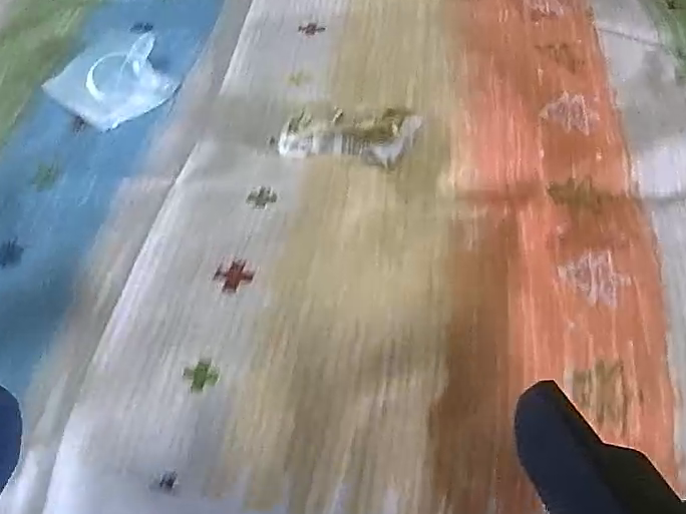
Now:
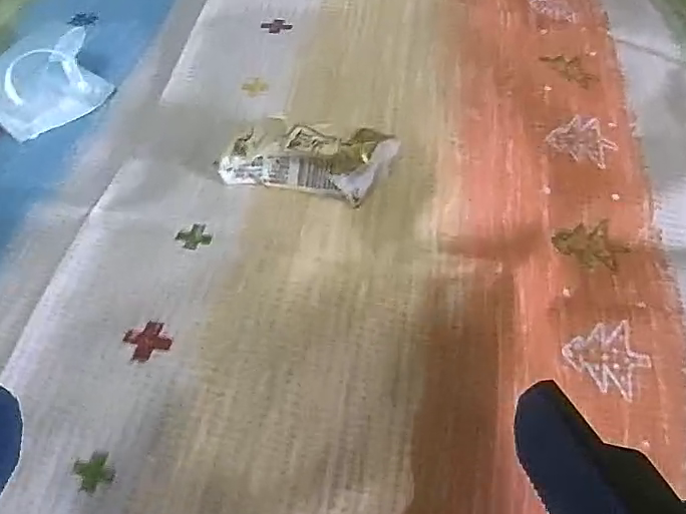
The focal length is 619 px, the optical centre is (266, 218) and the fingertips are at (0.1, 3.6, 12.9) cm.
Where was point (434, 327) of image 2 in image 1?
[457, 255]
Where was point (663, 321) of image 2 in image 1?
[640, 250]
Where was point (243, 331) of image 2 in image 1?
[309, 264]
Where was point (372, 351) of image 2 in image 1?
[410, 274]
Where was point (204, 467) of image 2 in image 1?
[288, 366]
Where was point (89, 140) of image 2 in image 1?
[163, 127]
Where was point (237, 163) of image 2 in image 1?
[291, 139]
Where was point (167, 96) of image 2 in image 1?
[226, 89]
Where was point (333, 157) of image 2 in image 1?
[369, 131]
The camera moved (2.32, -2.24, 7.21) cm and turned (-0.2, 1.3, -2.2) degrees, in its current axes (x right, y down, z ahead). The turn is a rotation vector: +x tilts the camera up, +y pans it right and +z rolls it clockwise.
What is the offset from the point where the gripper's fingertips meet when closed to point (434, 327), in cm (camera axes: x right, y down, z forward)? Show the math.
Same point in image 1: (457, 255)
Lens distortion: small
Corrected for the turn = (457, 255) rotated by (0.2, -1.3, 2.2) degrees = (440, 260)
Disparity in y = 260 - 327 = -67 px
Pixels from centre = 260 - 218 = 42 px
Depth = (focal length * move down - pixels from centre * move ahead) / disparity = (619 * (-2.24) - 42 * 7.21) / (-67) = (-1386.56 - 302.82) / (-67) = -1689.38 / (-67) = 25.2 cm
Right of the camera ≈ 7.1 cm
Down from the camera ≈ 4.6 cm
Offset = (right, down, depth) - fingertips = (7.1, 4.6, 25.2) - (0.1, 3.6, 12.9) = (7.0, 1.0, 12.3) cm
Between the fingers? no
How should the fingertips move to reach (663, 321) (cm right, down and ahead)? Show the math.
Same point in image 1: (640, 250)
Lens distortion: too large to triangulate
Estimated depth ≈ 23.8 cm
Right of the camera ≈ 18.2 cm
Down from the camera ≈ 4.7 cm
Offset = (right, down, depth) - fingertips = (18.2, 4.7, 23.8) - (0.1, 3.6, 12.9) = (18.1, 1.1, 10.9) cm
Between the fingers? no
